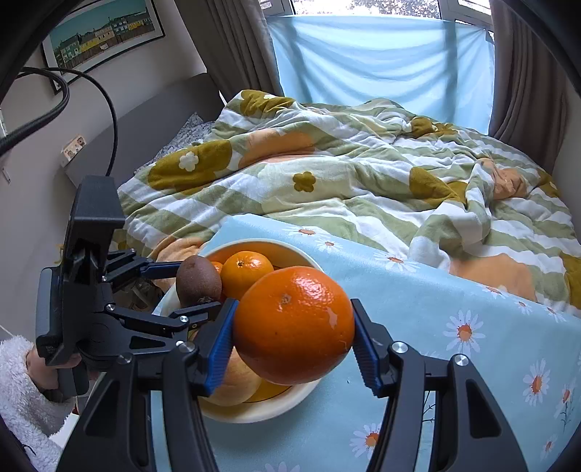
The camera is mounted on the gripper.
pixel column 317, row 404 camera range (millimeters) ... 168
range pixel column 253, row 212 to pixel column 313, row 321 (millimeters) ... 565
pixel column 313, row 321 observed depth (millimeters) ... 84
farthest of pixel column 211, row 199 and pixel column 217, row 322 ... pixel column 211, row 199
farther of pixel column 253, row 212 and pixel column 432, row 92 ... pixel column 432, row 92
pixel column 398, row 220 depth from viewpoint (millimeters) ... 491
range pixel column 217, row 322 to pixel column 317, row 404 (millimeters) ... 146
